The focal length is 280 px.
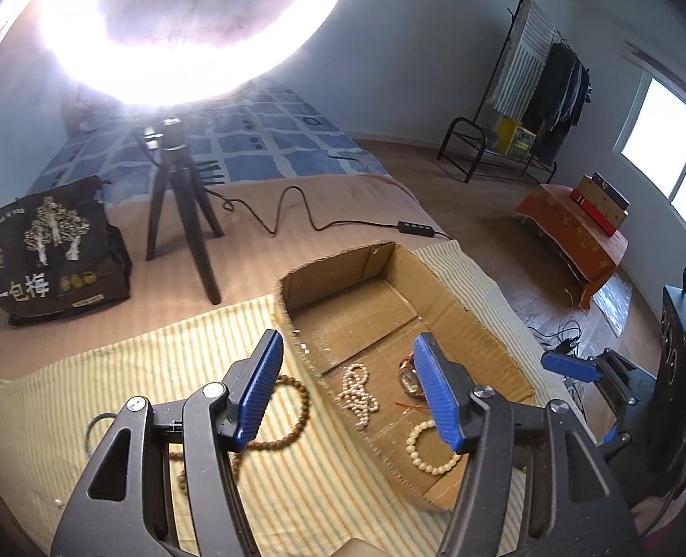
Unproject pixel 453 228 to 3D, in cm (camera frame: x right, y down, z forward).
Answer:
(50.7, -22.4, 118.5)

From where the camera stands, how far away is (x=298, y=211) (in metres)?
0.442

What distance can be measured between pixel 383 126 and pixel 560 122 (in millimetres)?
1518

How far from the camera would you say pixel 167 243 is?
1.098ft

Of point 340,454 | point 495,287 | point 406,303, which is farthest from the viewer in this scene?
point 495,287

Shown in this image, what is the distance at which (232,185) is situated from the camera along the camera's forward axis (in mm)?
461

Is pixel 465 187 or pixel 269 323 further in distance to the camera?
pixel 465 187

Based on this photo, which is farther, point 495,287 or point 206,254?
point 495,287

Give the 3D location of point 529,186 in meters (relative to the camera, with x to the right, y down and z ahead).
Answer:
(1.851, -0.894, 2.179)

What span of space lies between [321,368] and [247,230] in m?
0.237

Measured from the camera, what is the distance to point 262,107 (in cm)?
87.1

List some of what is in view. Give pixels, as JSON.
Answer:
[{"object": "necklace", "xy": [292, 414]}]

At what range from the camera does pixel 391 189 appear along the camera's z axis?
573 millimetres

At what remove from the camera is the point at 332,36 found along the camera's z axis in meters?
1.091

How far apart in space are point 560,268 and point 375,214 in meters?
1.428

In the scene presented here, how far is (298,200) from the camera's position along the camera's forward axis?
46.2 centimetres

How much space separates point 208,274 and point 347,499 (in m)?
0.271

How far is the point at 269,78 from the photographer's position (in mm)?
1172
